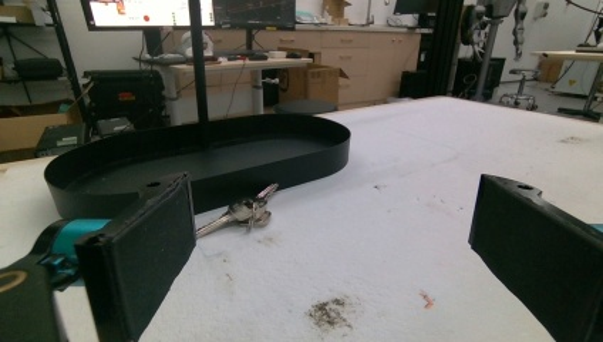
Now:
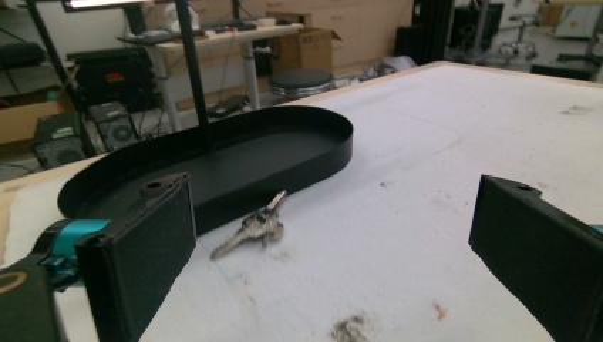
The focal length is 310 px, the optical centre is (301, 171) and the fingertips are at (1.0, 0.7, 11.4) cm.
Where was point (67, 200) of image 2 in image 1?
[54, 176]
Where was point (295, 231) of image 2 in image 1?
[282, 220]
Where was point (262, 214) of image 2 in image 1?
[250, 200]
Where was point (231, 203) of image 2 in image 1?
[219, 187]
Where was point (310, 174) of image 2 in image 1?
[304, 172]
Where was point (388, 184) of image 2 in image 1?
[382, 187]
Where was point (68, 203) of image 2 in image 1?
[56, 180]
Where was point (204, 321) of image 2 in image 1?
[175, 292]
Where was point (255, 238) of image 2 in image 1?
[240, 221]
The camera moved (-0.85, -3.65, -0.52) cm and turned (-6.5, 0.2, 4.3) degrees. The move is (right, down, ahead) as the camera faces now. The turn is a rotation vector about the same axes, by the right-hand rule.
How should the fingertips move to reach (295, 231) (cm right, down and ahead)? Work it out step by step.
Same point in image 1: (282, 220)
Lens distortion: small
Corrected for the turn = (282, 220) rotated by (6.5, -0.2, -4.3) degrees = (284, 186)
Disparity in y = 186 − 231 = -45 px
Pixels from centre = 186 − 171 = 15 px
Depth = (focal length × move down − pixels from centre × move ahead) / disparity = (310 × (-3.65) − 15 × (-0.52)) / (-45) = (-1131.5 − (-7.8)) / (-45) = -1123.7 / (-45) = 25.0 cm
Right of the camera = (x − centre x) × depth / focal length = (295 − 301) × 25.0 / 310 = -0.5 cm
Down from the camera = (y − centre y) × depth / focal length = (231 − 171) × 25.0 / 310 = 4.8 cm
From the fingertips = (right, down, depth) − fingertips = (-0.5, 4.8, 25.0) − (1.0, 0.7, 11.4) = (-1.5, 4.1, 13.6) cm
Between the fingers? no
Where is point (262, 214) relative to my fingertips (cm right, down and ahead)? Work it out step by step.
Same point in image 1: (250, 200)
Lens distortion: small
Corrected for the turn = (250, 200) rotated by (6.5, -0.2, -4.3) degrees = (250, 169)
Disparity in y = 169 − 214 = -45 px
Pixels from centre = 169 − 171 = -2 px
Depth = (focal length × move down − pixels from centre × move ahead) / disparity = (310 × (-3.65) − (-2) × (-0.52)) / (-45) = (-1131.5 − 1.04) / (-45) = -1132.54 / (-45) = 25.2 cm
Right of the camera = (x − centre x) × depth / focal length = (262 − 301) × 25.2 / 310 = -3.2 cm
Down from the camera = (y − centre y) × depth / focal length = (214 − 171) × 25.2 / 310 = 3.5 cm
From the fingertips = (right, down, depth) − fingertips = (-3.2, 3.5, 25.2) − (1.0, 0.7, 11.4) = (-4.2, 2.8, 13.8) cm
Between the fingers? no
